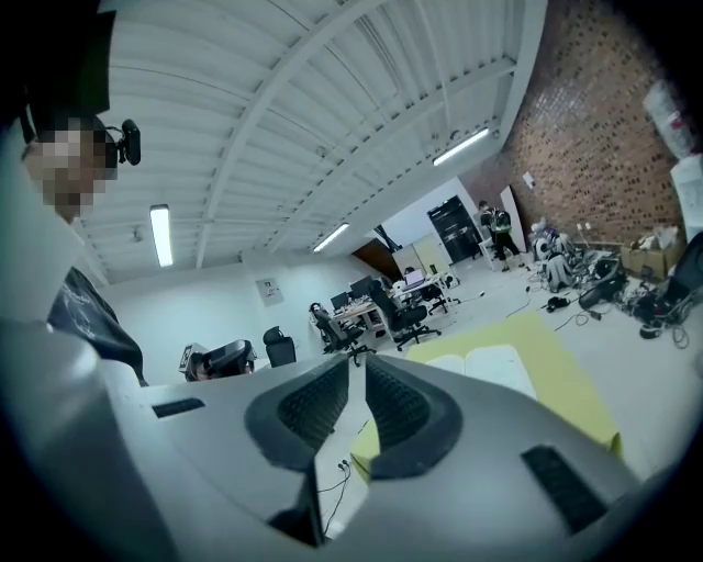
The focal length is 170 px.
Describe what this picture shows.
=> A fisheye view past a gripper's jaws shows a large workshop-like office with desks, office chairs, a brick wall, clutter on the floor and people nearby.
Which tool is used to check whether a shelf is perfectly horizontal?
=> A spirit level
If you stretched a string from the spot @ (483, 368) straight to point (311, 131), how long would it be? Give it in cm. Just the number.
=> 234
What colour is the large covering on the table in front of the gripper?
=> Pale yellow
